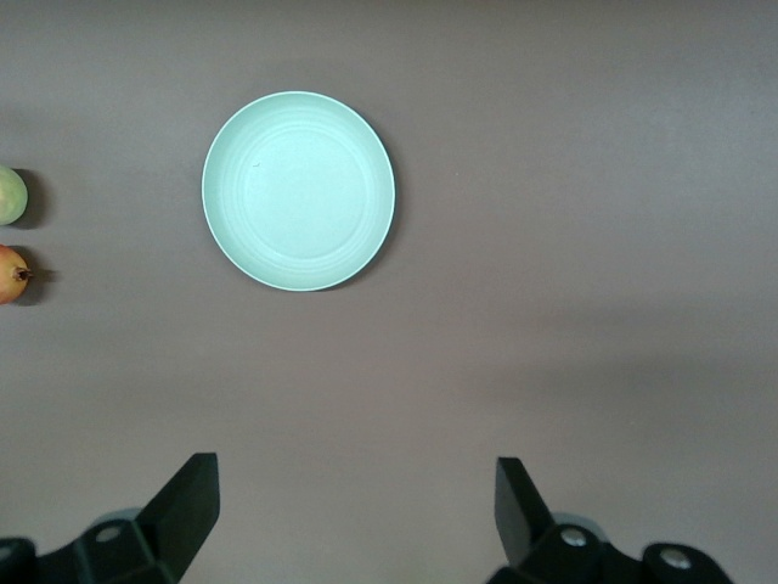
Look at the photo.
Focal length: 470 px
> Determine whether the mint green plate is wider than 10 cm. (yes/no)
yes
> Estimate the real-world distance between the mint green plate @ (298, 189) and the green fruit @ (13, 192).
34 cm
